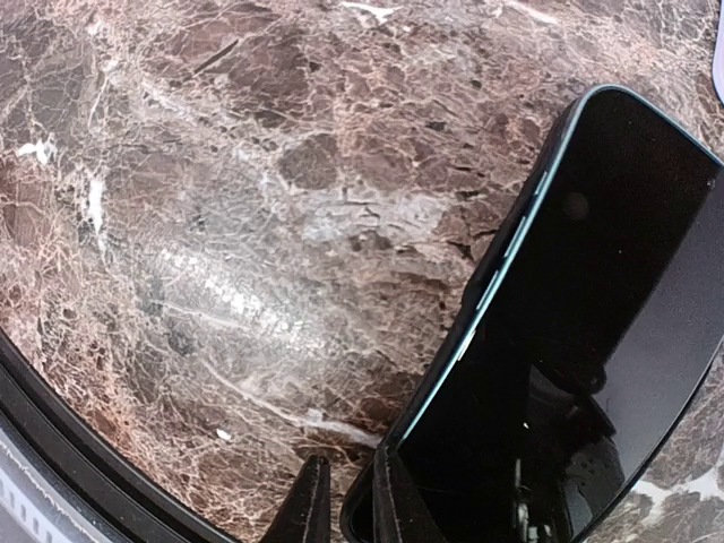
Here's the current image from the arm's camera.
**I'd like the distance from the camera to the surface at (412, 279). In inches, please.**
About 4.0 inches.

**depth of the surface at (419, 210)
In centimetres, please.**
About 9.9 centimetres.

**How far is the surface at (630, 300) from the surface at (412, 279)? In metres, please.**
About 0.057 metres.

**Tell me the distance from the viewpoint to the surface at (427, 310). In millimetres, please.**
About 101 millimetres.

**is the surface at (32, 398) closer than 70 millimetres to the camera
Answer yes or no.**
No.

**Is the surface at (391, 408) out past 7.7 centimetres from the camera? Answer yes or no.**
Yes.

